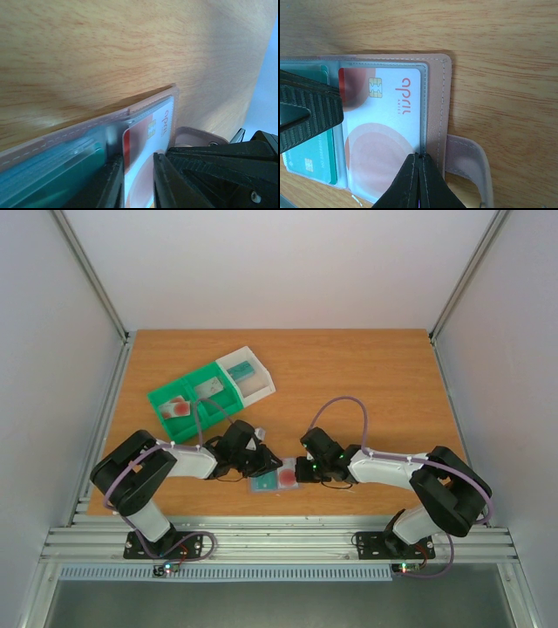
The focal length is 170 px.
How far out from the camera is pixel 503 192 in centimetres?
8.2

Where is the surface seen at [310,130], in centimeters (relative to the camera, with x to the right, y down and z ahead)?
(-5.1, 1.3, 8.1)

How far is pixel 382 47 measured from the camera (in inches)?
3.94

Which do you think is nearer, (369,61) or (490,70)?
(490,70)

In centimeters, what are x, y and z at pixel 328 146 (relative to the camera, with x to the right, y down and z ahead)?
(-6.1, 3.0, 11.5)

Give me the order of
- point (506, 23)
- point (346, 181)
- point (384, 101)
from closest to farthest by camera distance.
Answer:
point (506, 23), point (384, 101), point (346, 181)

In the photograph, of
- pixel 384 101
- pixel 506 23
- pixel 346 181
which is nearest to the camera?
pixel 506 23

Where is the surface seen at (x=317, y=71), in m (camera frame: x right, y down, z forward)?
(-0.065, -0.020, 0.111)

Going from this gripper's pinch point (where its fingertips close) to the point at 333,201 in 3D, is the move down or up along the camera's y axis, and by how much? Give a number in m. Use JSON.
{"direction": "down", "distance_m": 0.055}

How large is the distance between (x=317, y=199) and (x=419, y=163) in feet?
0.470

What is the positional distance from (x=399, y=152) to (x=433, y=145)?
0.82 inches

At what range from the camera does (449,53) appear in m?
0.083

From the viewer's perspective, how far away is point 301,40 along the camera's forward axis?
0.133 metres

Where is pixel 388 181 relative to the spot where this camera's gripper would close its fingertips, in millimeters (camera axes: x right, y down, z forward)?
(-19, 15, 10)

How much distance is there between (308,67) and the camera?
114 millimetres

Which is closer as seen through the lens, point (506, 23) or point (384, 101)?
point (506, 23)

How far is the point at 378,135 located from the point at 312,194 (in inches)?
4.95

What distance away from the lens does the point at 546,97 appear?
68 millimetres

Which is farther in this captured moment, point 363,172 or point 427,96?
point 363,172

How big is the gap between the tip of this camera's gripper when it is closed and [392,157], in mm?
16

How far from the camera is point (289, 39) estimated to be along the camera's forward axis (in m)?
0.140

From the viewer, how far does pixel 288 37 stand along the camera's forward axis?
140mm

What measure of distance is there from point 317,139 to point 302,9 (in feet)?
0.318

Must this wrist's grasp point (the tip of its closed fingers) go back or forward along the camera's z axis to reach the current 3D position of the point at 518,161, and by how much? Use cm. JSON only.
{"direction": "back", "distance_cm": 1.8}

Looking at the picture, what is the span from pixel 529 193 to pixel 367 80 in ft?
0.322

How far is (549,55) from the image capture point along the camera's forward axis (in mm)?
66

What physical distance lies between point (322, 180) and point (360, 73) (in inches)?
3.46
